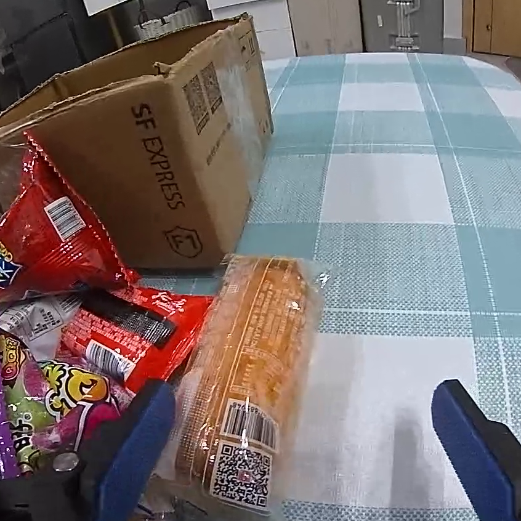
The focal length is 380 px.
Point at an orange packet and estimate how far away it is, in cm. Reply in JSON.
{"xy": [249, 365], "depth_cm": 13.5}
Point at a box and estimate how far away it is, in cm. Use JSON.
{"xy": [137, 156], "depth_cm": 14.8}
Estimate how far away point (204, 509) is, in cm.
11.7
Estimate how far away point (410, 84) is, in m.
0.36
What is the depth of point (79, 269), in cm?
15.8
